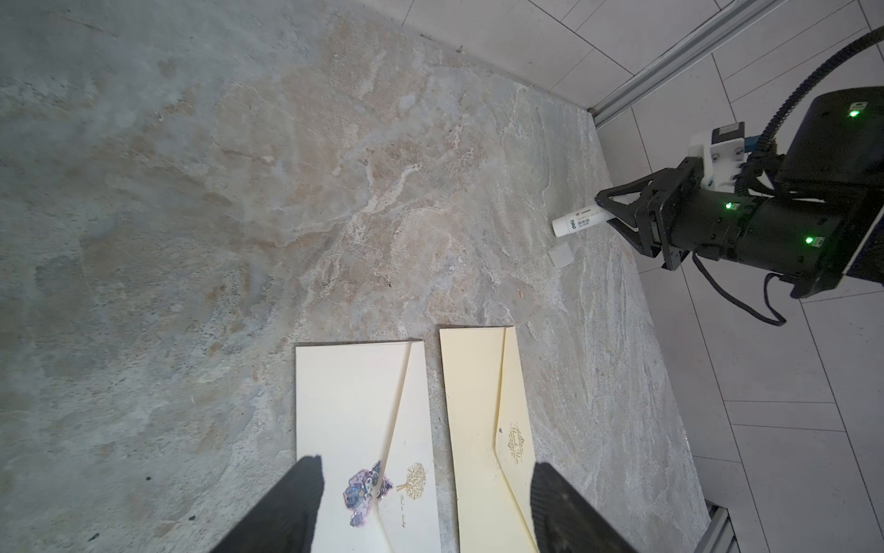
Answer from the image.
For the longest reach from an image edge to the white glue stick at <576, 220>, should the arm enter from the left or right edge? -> left
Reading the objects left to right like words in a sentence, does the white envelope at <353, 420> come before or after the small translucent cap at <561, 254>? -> before
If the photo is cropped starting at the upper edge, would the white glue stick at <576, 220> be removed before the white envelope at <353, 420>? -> yes
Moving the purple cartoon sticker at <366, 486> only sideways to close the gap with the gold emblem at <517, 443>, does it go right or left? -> right
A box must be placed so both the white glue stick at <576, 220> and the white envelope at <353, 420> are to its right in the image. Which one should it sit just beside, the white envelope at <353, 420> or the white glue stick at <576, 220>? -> the white envelope
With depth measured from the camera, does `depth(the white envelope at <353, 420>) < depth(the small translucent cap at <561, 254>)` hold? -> yes
